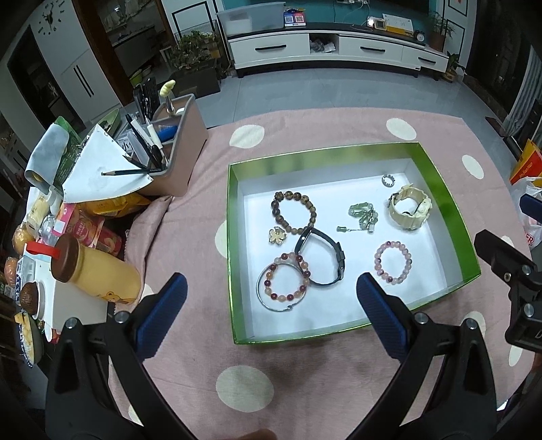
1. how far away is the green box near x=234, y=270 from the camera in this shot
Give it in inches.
7.9 in.
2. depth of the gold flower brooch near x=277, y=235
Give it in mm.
263 mm.
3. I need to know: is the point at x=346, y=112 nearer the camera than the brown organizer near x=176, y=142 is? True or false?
False.
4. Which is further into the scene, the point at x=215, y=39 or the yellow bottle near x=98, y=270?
The point at x=215, y=39.
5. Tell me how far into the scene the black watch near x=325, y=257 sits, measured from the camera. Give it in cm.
25.2 cm.
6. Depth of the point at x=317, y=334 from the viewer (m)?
0.151 m.
